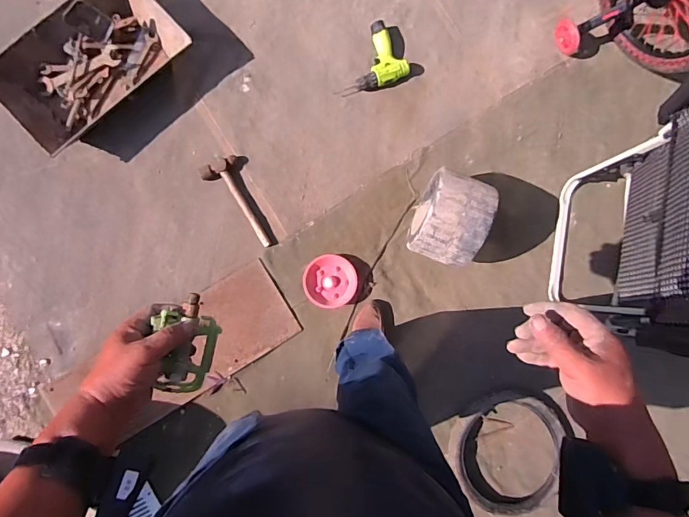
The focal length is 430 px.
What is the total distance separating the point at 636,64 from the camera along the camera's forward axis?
1467 millimetres

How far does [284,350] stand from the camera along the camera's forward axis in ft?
4.336

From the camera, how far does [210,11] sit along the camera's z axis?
1393mm

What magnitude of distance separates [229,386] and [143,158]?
0.769 metres

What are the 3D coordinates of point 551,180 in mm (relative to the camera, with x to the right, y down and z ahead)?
(688, -255, 1471)

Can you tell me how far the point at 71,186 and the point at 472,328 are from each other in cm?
129.8

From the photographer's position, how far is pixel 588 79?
1462 mm

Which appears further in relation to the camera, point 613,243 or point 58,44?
point 613,243

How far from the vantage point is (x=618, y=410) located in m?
0.380

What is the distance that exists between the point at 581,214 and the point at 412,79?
2.368ft

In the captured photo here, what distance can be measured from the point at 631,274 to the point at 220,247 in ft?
3.719

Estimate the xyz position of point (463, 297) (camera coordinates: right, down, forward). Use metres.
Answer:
(0.378, 0.129, 1.385)

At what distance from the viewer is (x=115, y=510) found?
1.214ft

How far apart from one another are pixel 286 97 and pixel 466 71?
589 millimetres

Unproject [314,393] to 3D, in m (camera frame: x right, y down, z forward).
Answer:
(-0.095, 0.419, 1.296)

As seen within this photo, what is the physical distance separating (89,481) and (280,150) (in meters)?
1.147

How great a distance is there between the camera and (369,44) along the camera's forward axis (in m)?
1.416

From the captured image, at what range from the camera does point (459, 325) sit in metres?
1.299

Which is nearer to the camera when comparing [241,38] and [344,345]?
[344,345]

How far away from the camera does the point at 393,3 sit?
1.464m
